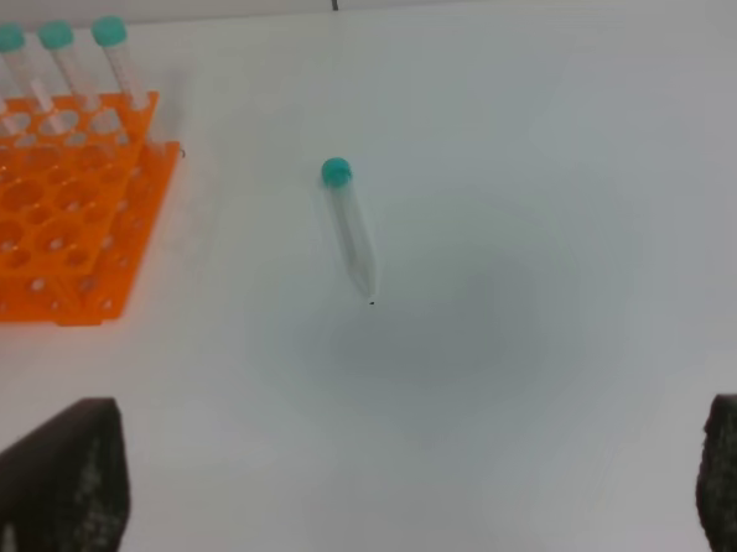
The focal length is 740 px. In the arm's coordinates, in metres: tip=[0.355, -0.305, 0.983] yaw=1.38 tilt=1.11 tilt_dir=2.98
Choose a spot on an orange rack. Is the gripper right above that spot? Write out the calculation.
Orange rack: at (78, 193)
Where the gripper would land: below the image
Offset right in the image ≈ -0.213 m
Offset up in the image ≈ 0.297 m
Image right, in the arm's axes = (cos(yaw), sin(yaw)) = (cos(1.38), sin(1.38)) = (0.190, 0.982)
Image up, in the arm's axes = (-sin(yaw), cos(yaw)) = (-0.982, 0.190)
Move = offset right × image right + offset up × image up = -0.213 × (0.190, 0.982) + 0.297 × (-0.982, 0.190) = (-0.332, -0.153) m
New position = tip + move = (0.355, -0.305) + (-0.332, -0.153) = (0.023, -0.458) m
Distance to move = √((-0.332)² + (-0.153)²) = 0.366 m
Lined up (within 0.02 m)? 0.366 ≥ 0.02, so no
